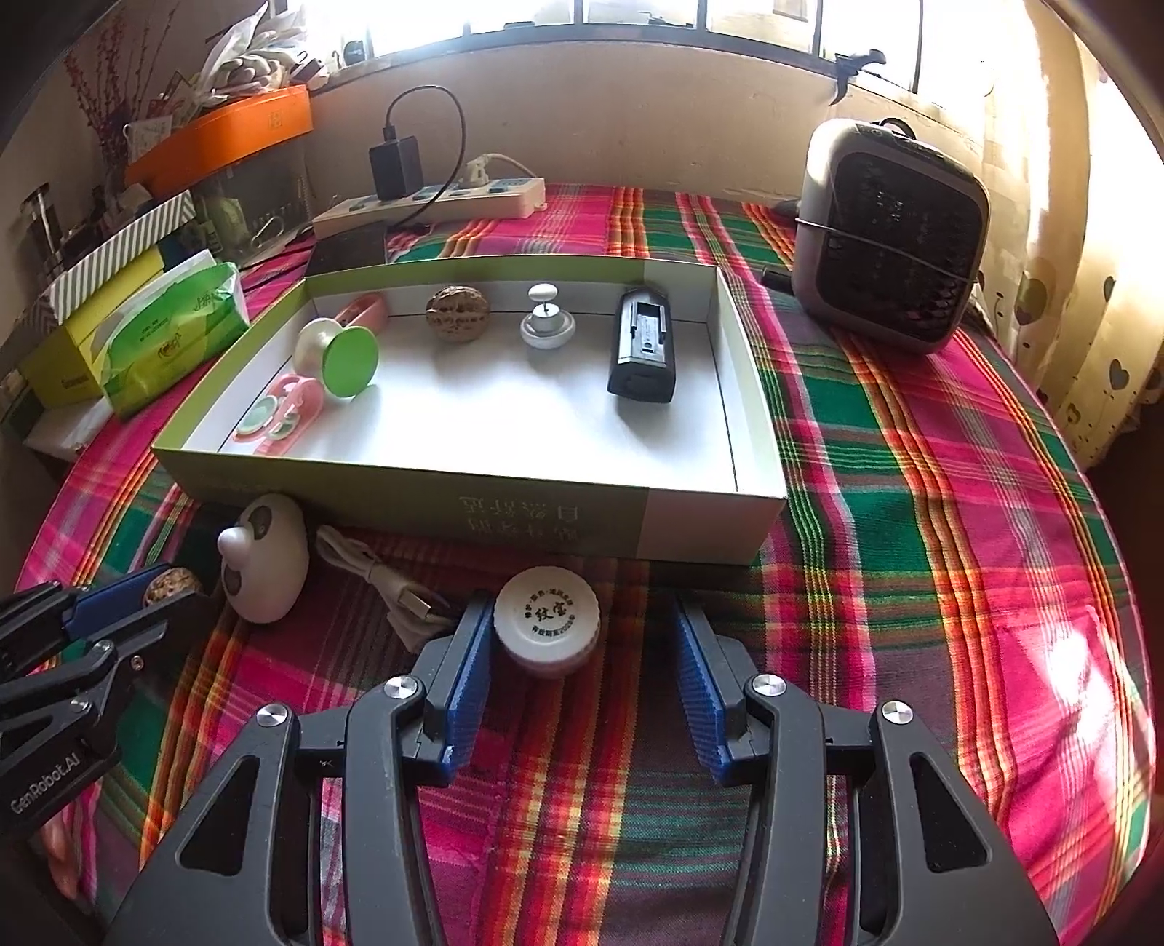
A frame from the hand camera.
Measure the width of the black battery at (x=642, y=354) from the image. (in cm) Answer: 2.4 cm
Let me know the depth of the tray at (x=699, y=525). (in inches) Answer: 4.7 in
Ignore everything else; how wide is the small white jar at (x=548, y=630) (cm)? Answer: 2.6 cm
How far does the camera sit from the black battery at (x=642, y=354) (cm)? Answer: 17.1 cm
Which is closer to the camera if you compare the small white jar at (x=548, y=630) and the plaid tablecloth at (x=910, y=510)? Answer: the small white jar
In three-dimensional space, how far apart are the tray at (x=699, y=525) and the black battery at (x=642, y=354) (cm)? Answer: 8.2 cm
